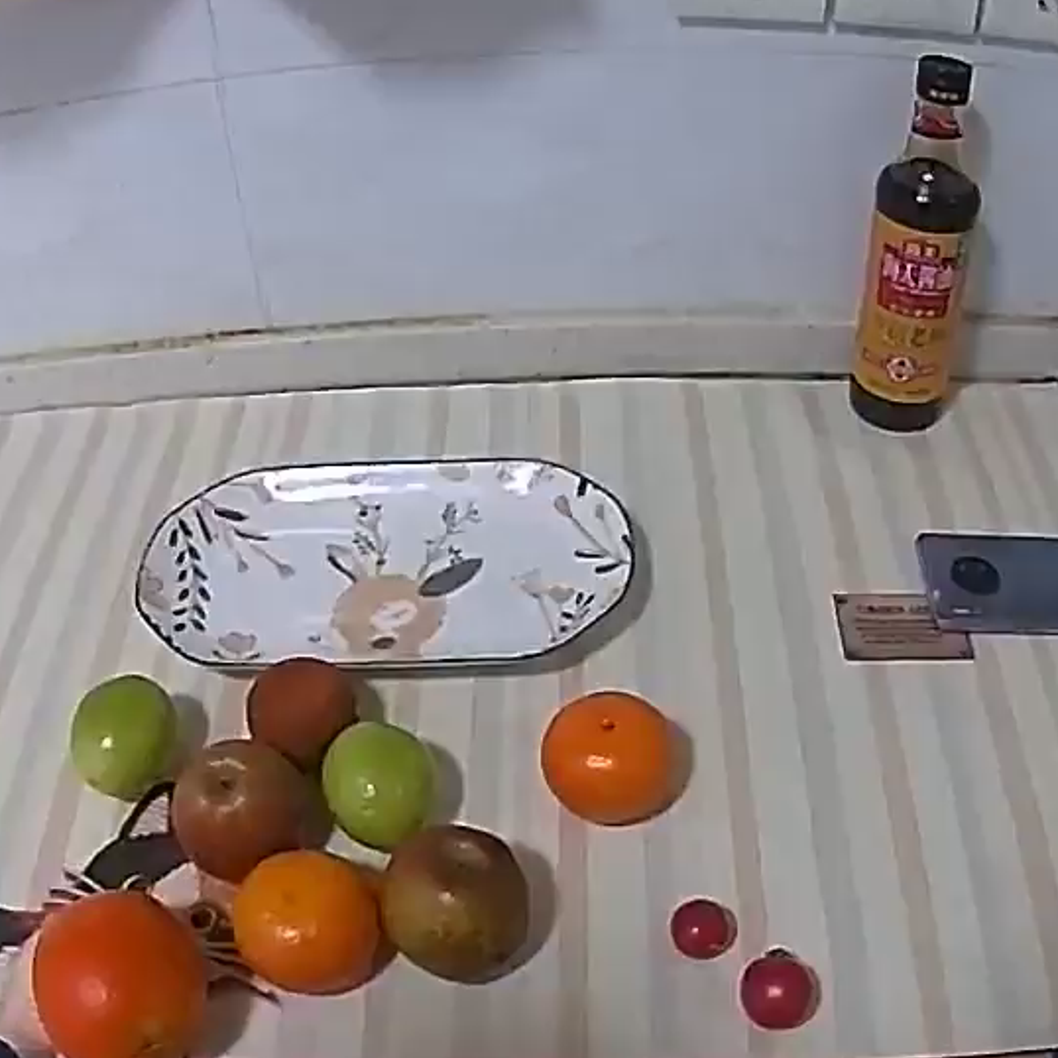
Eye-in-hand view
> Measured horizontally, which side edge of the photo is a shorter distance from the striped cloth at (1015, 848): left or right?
right
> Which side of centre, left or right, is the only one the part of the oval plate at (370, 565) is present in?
left
